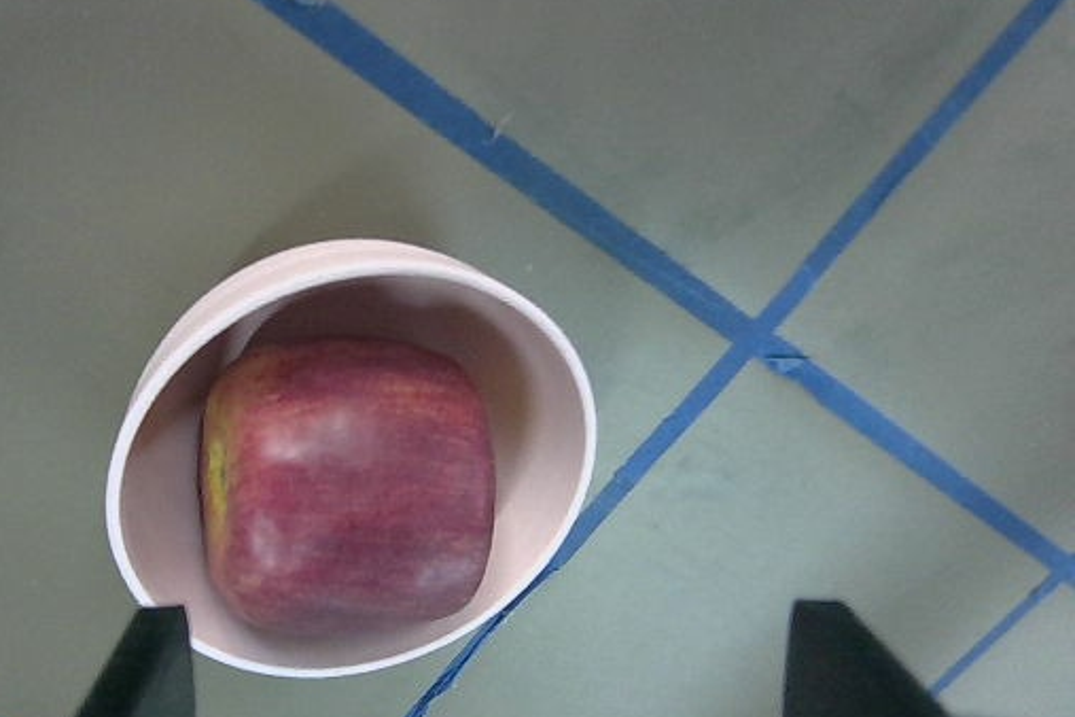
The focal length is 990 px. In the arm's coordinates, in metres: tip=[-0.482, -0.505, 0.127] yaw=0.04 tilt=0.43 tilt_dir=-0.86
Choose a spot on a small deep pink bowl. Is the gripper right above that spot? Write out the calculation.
Small deep pink bowl: at (531, 435)
Spot straight below the gripper: (367, 373)
Error right in the image: about 0.046 m
Error up in the image: about -0.033 m
Image right, in the arm's axes = (cos(yaw), sin(yaw)) = (cos(0.04), sin(0.04)) = (0.999, 0.040)
Image up, in the arm's axes = (-sin(yaw), cos(yaw)) = (-0.040, 0.999)
Move = error right * image right + error up * image up = 0.046 * (0.999, 0.040) + (-0.033) * (-0.040, 0.999) = (0.047, -0.031) m
New position = tip + move = (-0.482, -0.505) + (0.047, -0.031) = (-0.435, -0.536) m
Length of the move = sqrt(0.047^2 + (-0.031)^2) = 0.056 m
Lined up (within 0.02 m)? 0.056 >= 0.02, so no
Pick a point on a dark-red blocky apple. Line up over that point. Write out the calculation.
Dark-red blocky apple: at (346, 465)
Spot straight below the gripper: (367, 373)
Error right in the image: about -0.010 m
Error up in the image: about -0.013 m
Image right, in the arm's axes = (cos(yaw), sin(yaw)) = (cos(0.04), sin(0.04)) = (0.999, 0.040)
Image up, in the arm's axes = (-sin(yaw), cos(yaw)) = (-0.040, 0.999)
Move = error right * image right + error up * image up = -0.010 * (0.999, 0.040) + (-0.013) * (-0.040, 0.999) = (-0.009, -0.013) m
New position = tip + move = (-0.482, -0.505) + (-0.009, -0.013) = (-0.491, -0.518) m
Length of the move = sqrt((-0.009)^2 + (-0.013)^2) = 0.016 m
Lined up to begin with (within 0.02 m)? 0.016 < 0.02, so yes
